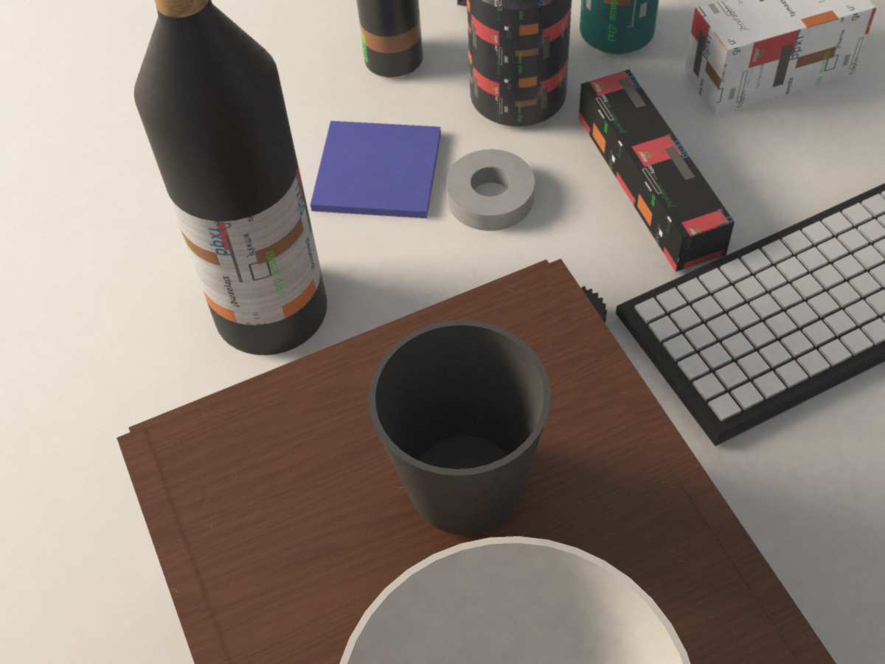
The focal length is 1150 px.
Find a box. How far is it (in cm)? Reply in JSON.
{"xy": [655, 170], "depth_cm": 89.7}
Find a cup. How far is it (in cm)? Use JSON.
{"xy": [461, 420], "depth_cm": 56.9}
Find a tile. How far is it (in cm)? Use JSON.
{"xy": [377, 170], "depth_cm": 95.5}
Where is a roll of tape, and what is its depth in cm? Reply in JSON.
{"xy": [490, 206], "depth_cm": 91.3}
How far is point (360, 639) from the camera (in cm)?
46.7
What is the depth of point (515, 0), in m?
0.88
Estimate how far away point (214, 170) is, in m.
0.70
